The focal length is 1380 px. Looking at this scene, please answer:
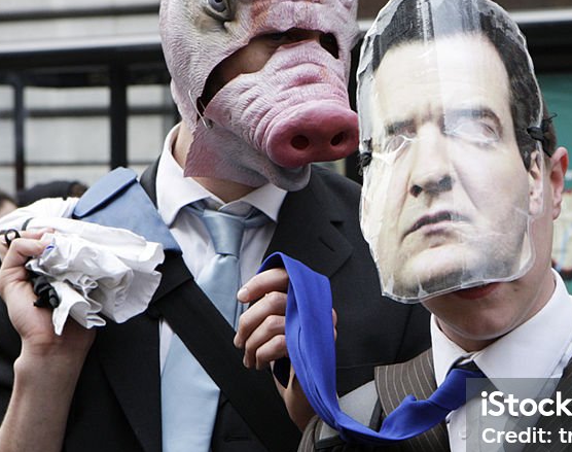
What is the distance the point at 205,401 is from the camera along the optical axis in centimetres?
225

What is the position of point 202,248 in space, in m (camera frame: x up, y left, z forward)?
(-0.04, 0.14, 2.40)

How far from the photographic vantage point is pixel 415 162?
1.62 m

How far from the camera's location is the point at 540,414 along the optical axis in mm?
1616

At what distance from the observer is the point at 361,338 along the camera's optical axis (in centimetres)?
222

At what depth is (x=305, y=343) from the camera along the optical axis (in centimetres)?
186

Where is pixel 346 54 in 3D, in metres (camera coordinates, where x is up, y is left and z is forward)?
(0.28, -0.10, 2.27)

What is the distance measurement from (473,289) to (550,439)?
0.20 meters

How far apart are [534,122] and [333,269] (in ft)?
2.48

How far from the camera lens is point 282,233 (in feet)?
7.77

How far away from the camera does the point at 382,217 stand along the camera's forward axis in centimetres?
166

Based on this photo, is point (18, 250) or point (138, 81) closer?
point (18, 250)

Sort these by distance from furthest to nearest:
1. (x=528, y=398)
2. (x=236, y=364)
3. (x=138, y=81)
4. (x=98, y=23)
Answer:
(x=98, y=23)
(x=138, y=81)
(x=236, y=364)
(x=528, y=398)

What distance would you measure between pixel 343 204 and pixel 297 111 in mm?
457

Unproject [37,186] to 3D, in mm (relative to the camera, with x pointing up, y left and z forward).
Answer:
(158, 1011, 5694)

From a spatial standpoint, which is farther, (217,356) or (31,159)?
(31,159)

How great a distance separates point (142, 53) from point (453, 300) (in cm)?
727

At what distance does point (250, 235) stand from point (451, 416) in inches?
31.6

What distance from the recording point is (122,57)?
8.84 m

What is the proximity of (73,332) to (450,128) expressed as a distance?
0.88 m

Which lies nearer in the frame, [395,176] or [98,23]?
[395,176]

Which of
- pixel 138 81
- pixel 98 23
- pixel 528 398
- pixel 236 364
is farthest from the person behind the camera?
pixel 98 23

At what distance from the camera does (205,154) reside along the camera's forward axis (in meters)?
2.30
